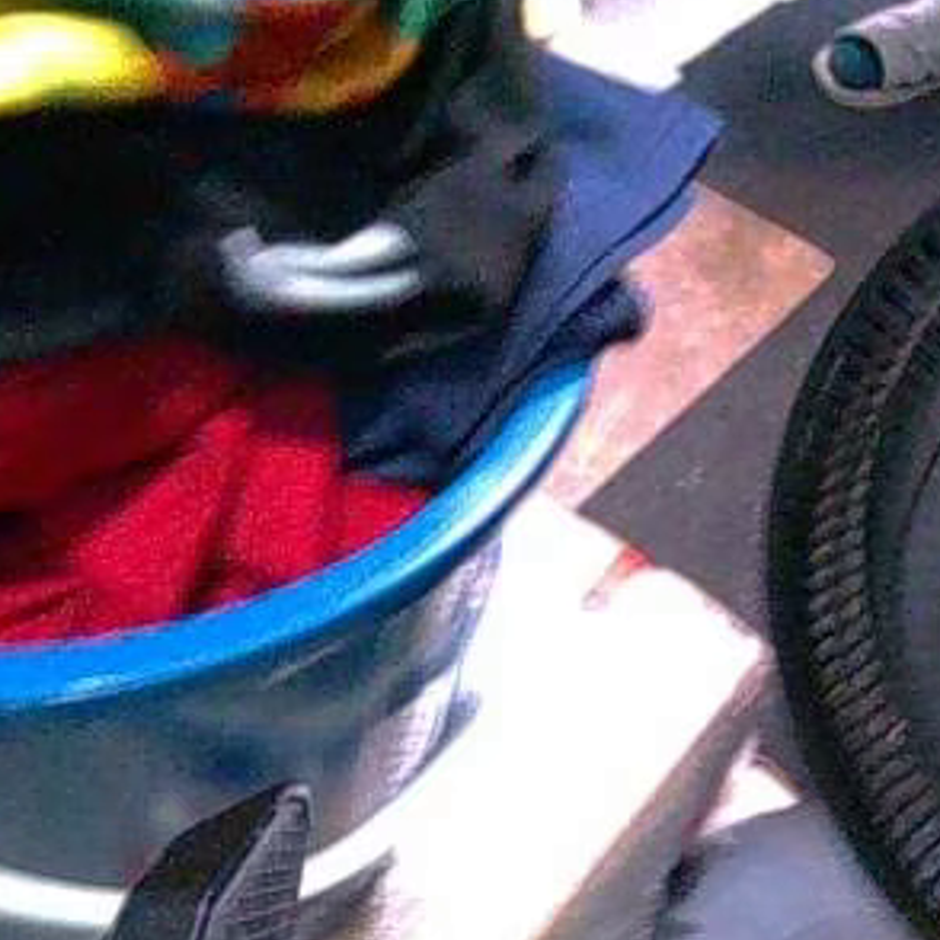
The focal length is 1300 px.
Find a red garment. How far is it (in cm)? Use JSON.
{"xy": [113, 487], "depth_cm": 30.0}
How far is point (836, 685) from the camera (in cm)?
41.3
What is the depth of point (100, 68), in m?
0.230
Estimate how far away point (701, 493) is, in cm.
96.3
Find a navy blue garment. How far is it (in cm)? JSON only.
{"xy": [414, 423], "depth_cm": 31.0}
